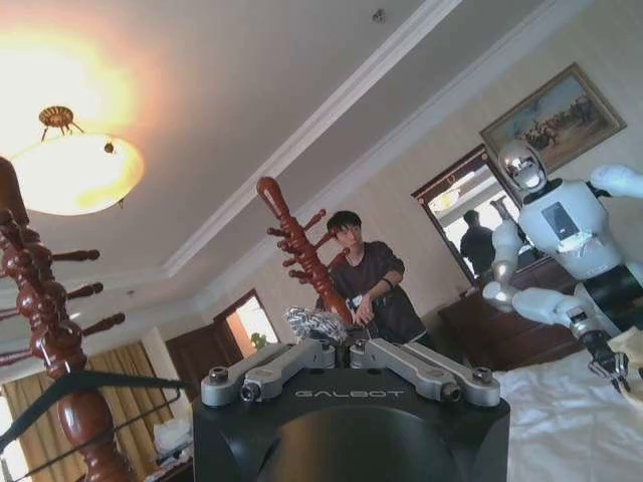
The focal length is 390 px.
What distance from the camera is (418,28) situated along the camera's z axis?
2582 mm

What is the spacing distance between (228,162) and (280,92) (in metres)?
0.736

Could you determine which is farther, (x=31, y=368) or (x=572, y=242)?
(x=31, y=368)

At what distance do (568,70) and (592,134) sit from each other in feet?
1.699

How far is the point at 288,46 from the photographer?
224.8 cm

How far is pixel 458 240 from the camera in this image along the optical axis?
3.497m

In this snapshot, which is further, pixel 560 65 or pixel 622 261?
pixel 560 65

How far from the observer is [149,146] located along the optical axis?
242.5 cm

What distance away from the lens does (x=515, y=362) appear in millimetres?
2963

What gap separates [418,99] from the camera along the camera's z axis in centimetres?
340.5

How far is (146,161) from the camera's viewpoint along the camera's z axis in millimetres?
2539

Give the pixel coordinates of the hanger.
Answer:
(76,381)

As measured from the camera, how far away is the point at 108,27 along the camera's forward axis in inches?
64.06

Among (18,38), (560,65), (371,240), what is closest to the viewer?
(18,38)

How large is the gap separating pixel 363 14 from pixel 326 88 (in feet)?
1.946

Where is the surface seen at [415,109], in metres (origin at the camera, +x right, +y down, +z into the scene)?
(0.891, -1.219, 3.559)

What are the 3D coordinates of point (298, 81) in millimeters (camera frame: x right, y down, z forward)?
(-119, -1070, 2584)

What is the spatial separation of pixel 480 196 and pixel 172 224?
2.715 meters
